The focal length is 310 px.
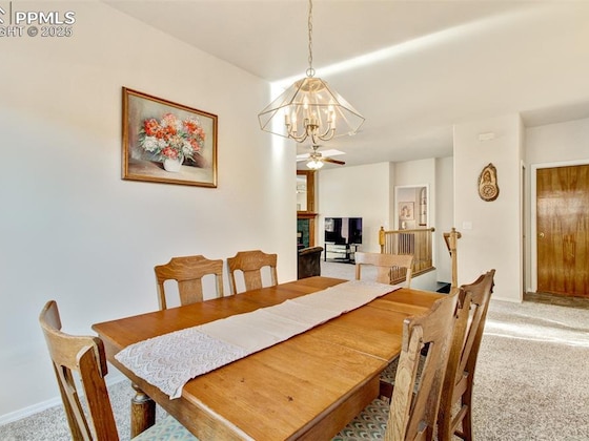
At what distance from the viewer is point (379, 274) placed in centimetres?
250

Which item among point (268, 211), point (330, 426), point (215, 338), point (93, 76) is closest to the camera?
point (330, 426)

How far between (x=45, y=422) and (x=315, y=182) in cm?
820

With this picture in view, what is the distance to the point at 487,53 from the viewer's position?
9.43 feet

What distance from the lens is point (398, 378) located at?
0.77m

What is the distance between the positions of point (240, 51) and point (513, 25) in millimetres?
2225

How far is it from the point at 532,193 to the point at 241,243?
4891 millimetres

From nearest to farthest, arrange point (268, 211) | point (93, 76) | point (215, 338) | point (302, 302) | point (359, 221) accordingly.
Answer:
point (215, 338) → point (302, 302) → point (93, 76) → point (268, 211) → point (359, 221)

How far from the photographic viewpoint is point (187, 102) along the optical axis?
2619 mm

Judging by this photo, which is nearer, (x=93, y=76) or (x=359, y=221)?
(x=93, y=76)

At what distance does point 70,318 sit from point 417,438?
2.10 meters

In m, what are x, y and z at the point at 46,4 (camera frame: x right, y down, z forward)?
(-1.57, -1.37, 1.87)

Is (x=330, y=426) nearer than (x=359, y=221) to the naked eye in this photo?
Yes

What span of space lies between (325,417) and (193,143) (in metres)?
2.38

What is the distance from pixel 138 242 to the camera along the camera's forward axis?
90.5 inches

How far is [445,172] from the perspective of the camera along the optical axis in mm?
7632

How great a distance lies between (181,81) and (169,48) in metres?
0.26

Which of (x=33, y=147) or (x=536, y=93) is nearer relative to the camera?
(x=33, y=147)

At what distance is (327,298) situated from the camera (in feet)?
5.90

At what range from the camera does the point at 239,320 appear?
140cm

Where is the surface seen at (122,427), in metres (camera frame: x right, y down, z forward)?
(-0.98, 1.18, 1.70)

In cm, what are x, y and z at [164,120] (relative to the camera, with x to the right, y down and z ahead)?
(-105, -81, 242)

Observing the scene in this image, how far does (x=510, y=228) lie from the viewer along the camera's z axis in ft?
14.8
